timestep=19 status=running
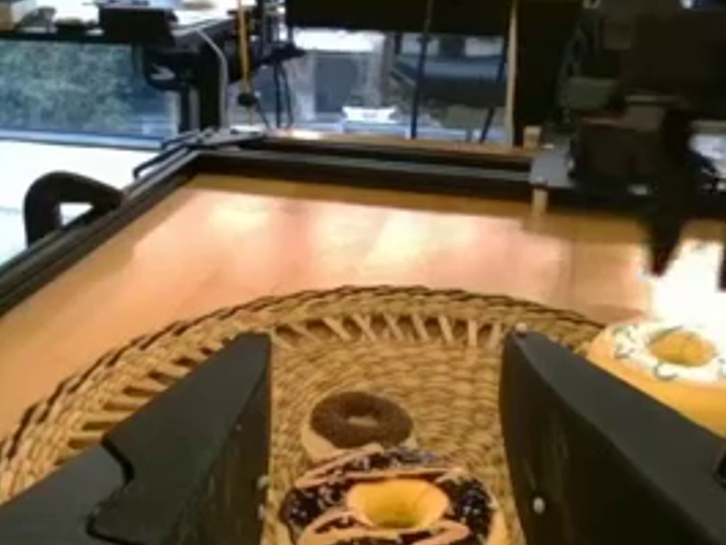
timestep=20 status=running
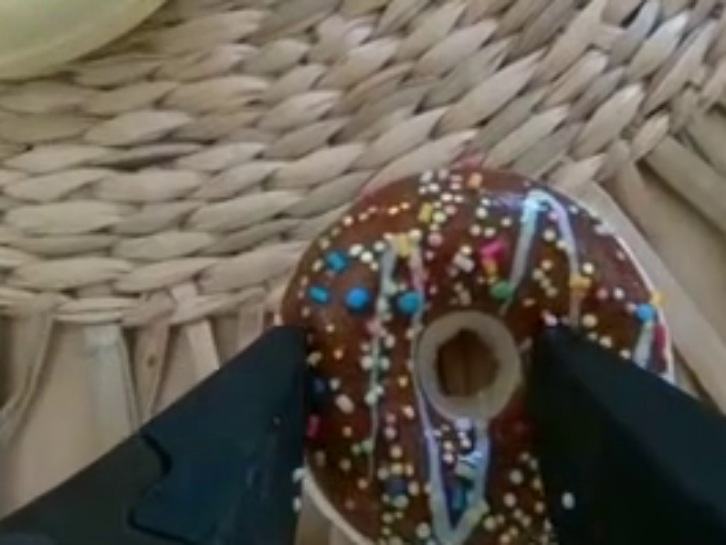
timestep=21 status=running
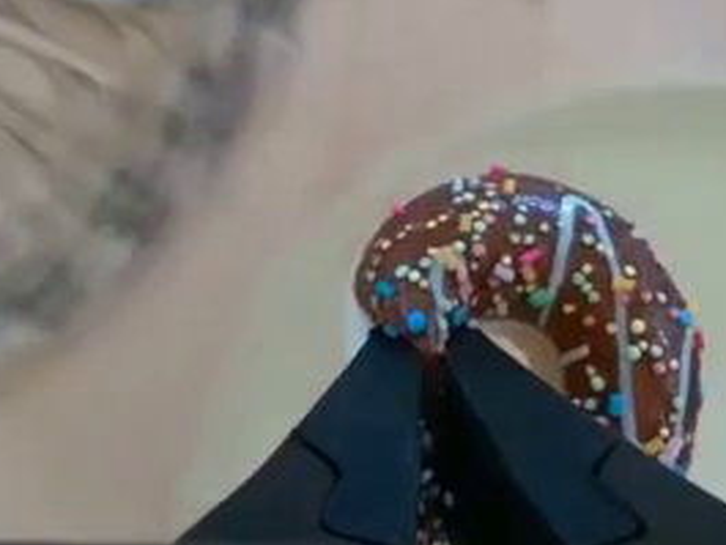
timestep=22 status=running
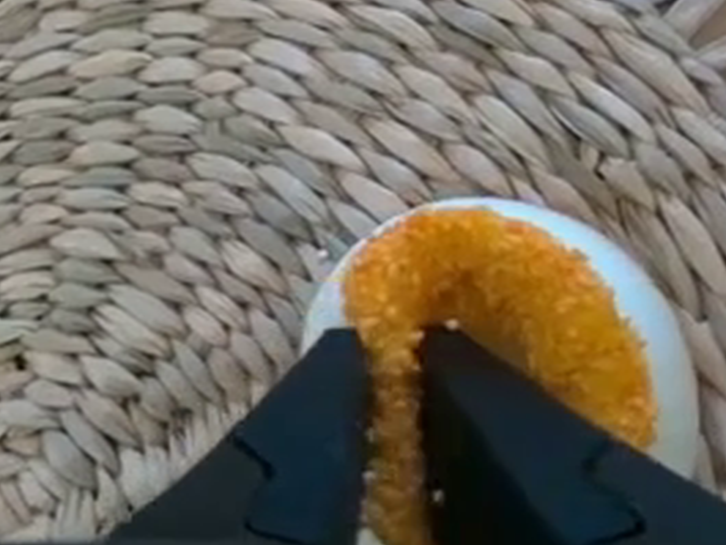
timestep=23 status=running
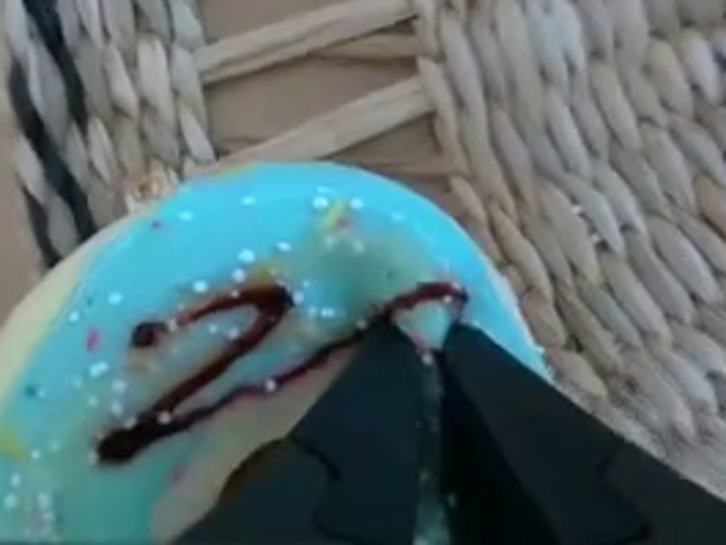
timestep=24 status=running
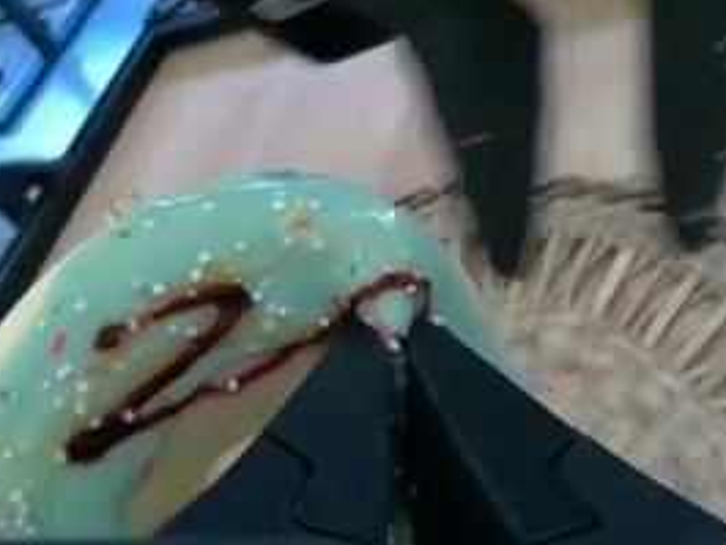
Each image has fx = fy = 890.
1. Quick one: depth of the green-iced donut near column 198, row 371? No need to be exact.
11 cm
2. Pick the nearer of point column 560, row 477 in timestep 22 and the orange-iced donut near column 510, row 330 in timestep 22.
point column 560, row 477 in timestep 22
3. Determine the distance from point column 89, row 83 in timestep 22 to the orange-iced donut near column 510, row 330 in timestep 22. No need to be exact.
9 cm
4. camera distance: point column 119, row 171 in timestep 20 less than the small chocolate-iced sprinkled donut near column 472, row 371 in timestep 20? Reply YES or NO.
NO
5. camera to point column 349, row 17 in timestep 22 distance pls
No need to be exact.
15 cm
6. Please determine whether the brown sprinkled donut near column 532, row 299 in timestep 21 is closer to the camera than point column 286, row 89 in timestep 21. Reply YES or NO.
YES
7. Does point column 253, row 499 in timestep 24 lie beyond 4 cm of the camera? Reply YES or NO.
YES
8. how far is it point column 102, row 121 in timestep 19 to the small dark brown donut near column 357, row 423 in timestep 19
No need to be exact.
372 cm
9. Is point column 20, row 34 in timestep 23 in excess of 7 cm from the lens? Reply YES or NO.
YES
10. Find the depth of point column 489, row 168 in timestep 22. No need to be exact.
14 cm
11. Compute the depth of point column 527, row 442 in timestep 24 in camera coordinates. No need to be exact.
8 cm
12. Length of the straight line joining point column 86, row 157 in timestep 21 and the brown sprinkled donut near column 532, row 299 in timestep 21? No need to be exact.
13 cm
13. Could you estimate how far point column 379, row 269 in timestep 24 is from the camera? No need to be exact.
11 cm
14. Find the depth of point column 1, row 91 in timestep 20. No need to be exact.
14 cm
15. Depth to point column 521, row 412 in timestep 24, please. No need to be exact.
8 cm
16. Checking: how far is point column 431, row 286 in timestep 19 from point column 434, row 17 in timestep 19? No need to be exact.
56 cm
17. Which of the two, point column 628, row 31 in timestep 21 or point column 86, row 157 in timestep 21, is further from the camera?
point column 628, row 31 in timestep 21
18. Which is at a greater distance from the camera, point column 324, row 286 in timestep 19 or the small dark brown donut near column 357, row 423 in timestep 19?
point column 324, row 286 in timestep 19
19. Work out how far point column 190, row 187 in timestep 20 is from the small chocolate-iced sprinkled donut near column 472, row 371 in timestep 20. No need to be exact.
6 cm
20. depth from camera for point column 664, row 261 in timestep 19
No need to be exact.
51 cm
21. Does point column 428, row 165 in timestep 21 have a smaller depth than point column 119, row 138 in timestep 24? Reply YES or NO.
YES
